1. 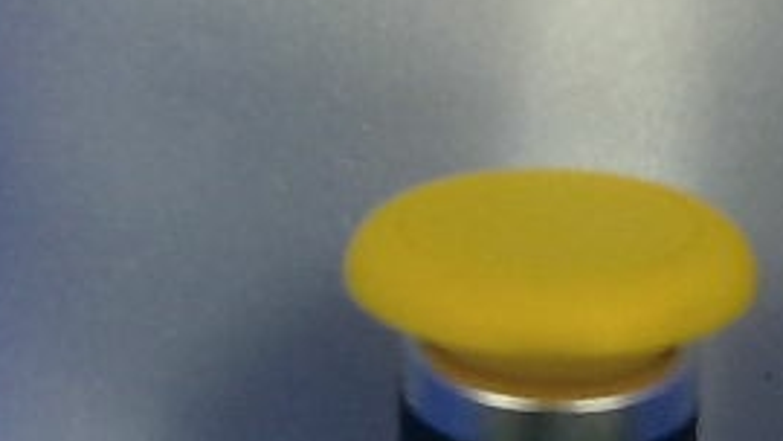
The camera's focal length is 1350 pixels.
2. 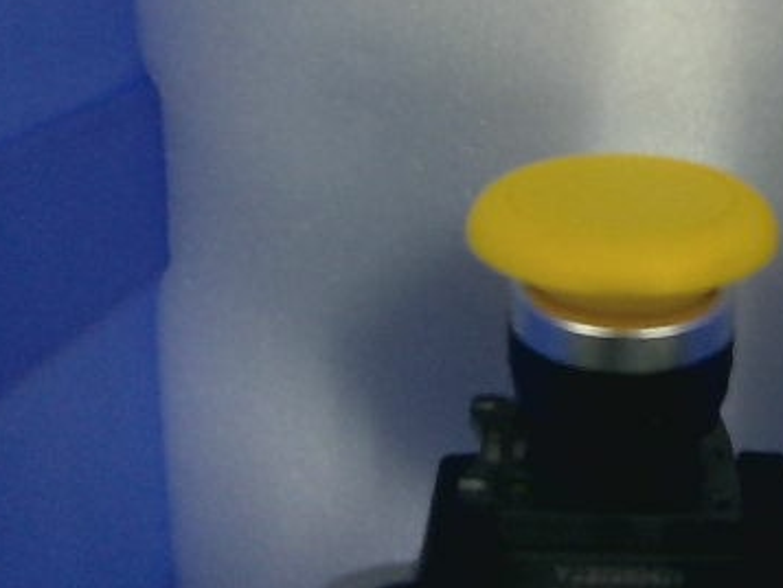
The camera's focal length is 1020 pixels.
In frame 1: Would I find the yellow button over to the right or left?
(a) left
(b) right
b
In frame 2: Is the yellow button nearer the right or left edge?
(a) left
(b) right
b
